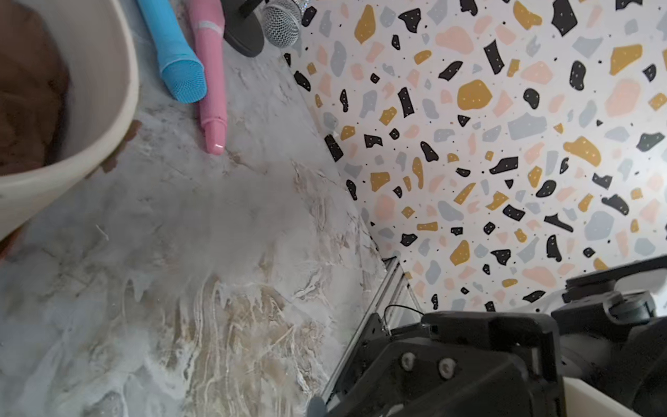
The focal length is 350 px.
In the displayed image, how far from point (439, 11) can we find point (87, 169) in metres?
0.687

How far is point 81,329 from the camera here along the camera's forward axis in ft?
1.021

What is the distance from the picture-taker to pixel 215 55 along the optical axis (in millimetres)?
529

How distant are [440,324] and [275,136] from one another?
0.519 m

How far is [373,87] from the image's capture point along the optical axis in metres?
0.787

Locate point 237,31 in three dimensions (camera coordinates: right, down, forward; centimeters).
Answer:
(-14.8, -26.0, 62.3)

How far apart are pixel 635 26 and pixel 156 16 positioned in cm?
73.9

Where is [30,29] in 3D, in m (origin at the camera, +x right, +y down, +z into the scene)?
(-0.183, -0.101, 0.255)

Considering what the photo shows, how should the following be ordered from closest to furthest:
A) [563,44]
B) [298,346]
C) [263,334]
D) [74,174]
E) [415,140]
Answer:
[74,174] → [263,334] → [298,346] → [563,44] → [415,140]

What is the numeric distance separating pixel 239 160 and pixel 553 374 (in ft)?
1.596

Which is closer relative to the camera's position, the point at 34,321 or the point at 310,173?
the point at 34,321

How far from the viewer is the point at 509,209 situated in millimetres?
751

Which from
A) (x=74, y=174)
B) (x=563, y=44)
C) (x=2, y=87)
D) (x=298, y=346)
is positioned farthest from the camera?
(x=563, y=44)

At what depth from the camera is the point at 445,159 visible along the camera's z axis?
30.40 inches

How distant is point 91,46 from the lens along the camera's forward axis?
248 mm

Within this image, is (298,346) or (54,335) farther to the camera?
(298,346)

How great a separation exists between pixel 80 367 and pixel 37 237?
0.104 meters

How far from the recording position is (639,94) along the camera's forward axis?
24.11 inches

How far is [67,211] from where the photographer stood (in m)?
0.341

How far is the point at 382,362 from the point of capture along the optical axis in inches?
5.89

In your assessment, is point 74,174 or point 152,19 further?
point 152,19

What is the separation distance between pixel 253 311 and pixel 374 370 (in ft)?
1.104

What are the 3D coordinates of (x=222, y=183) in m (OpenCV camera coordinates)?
(-0.143, -0.028, 0.497)
